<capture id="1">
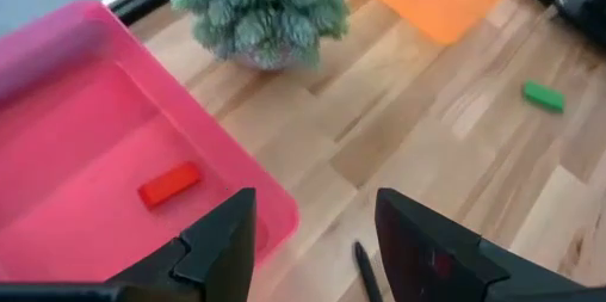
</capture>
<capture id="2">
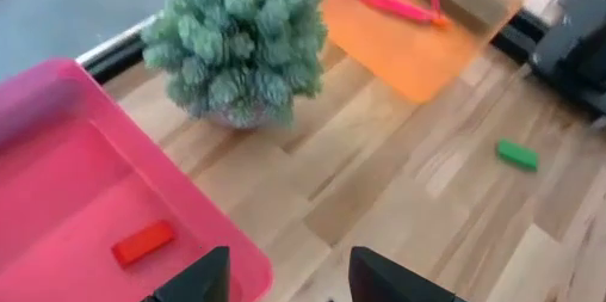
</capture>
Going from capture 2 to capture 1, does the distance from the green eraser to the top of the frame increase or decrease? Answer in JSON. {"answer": "decrease"}
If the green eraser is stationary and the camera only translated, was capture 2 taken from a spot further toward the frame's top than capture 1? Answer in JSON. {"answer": "yes"}
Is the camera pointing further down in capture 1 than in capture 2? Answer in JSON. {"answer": "yes"}
